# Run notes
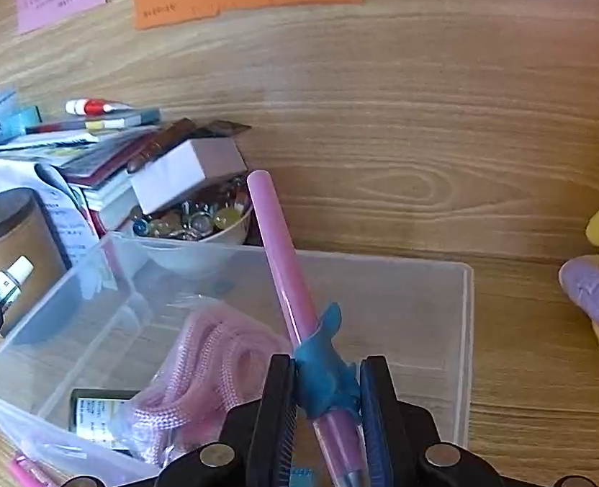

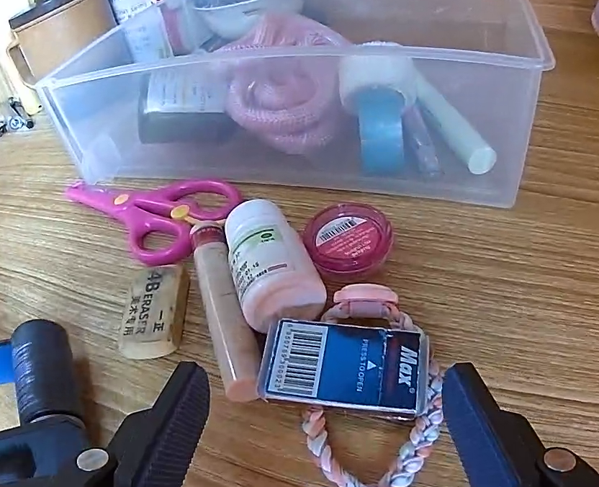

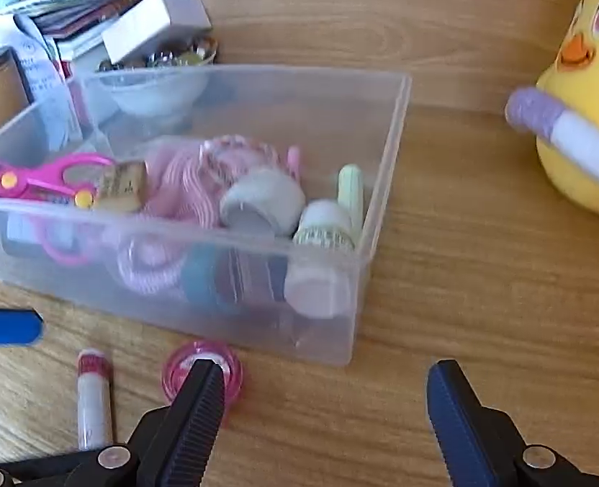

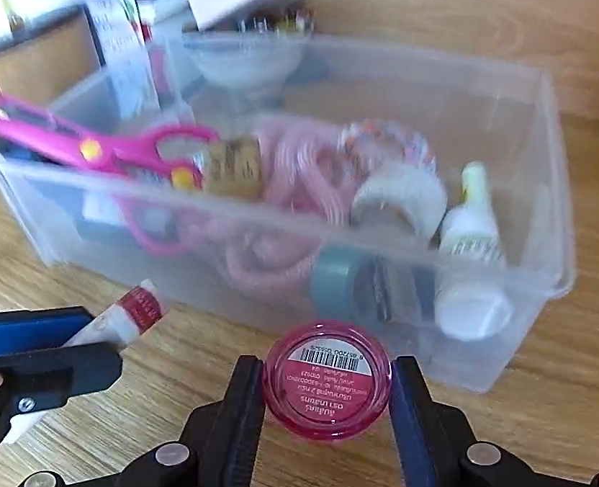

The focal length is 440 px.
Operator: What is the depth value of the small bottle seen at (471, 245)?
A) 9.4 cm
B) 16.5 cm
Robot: B
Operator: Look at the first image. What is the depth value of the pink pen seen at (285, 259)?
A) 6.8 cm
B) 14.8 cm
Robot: B
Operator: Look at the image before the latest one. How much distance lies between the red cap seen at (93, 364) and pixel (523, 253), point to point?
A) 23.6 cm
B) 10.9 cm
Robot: A
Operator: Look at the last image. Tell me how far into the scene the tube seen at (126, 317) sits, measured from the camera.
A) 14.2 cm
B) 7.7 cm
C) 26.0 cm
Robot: A
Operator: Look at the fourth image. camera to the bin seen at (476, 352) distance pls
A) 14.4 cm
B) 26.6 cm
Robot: A
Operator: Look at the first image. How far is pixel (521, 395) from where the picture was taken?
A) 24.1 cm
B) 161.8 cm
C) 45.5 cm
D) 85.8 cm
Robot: A
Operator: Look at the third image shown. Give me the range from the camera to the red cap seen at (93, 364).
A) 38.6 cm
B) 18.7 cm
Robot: B
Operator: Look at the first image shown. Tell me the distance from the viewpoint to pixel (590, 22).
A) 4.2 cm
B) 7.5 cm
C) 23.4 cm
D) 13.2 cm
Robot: C
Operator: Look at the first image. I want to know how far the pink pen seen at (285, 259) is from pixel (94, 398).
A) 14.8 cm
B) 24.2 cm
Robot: A
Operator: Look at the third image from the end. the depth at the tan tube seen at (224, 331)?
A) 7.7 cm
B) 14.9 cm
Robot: B
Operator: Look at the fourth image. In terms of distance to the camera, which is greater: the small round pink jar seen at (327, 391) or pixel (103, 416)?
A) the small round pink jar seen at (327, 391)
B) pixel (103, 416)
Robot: B
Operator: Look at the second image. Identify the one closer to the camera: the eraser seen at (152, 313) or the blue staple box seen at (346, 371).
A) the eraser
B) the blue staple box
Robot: B
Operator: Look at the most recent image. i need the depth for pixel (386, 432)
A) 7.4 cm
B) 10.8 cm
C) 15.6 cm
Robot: C
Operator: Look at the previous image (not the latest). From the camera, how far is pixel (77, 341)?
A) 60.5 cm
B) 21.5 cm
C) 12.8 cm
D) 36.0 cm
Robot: B
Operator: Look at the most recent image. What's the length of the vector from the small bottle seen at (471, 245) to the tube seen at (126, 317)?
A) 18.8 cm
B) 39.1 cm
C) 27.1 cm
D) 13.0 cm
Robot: D
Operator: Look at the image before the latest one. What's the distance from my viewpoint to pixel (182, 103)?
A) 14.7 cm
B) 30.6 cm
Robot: B
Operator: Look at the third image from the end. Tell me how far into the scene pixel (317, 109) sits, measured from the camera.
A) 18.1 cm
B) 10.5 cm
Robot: A
